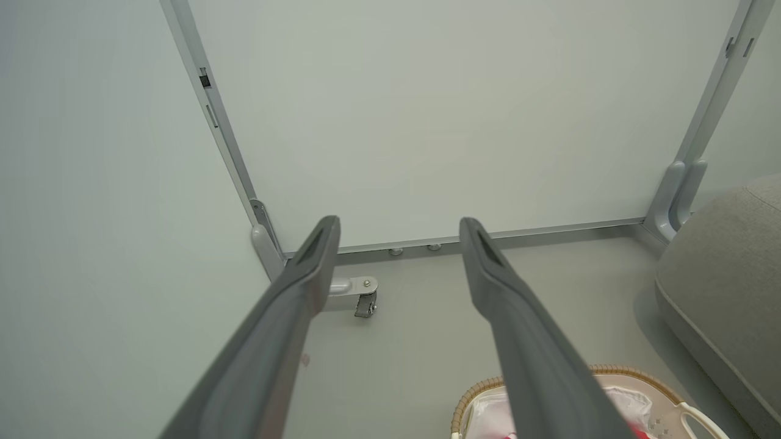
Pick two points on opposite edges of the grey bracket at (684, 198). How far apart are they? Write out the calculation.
Physical size ≈ 17.6 cm
Endpoints: (674, 229), (698, 159)
Size in the image = √((698 - 674)² + (229 - 159)²) = 74 px
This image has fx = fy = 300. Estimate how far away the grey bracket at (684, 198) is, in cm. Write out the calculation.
Distance = focal length · physical size / size in the image = 300 · 17.6 / 74 = 71.4 cm
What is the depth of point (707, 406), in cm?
44.8
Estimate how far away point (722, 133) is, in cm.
63.3
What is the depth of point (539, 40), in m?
0.507
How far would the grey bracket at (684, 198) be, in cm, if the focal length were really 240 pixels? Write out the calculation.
Distance = focal length · physical size / size in the image = 240 · 17.6 / 74 = 57.1 cm
